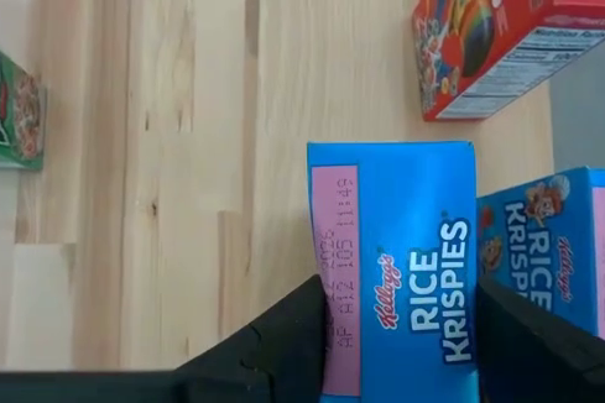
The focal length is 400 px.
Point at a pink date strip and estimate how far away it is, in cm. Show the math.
Pixel: (334, 179)
Opposite edges: (334, 167), (339, 395)
Apparent span = sqrt((339 - 334)^2 + (395 - 167)^2) = 228 px
Actual span: about 5.4 cm
Distance = focal length * actual span / apparent span = 400 * 5.4 / 228 = 9.5 cm
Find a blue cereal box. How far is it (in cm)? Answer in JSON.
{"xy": [587, 235], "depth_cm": 13.0}
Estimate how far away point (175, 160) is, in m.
0.353
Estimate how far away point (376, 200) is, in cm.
9.5
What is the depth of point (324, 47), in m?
0.239
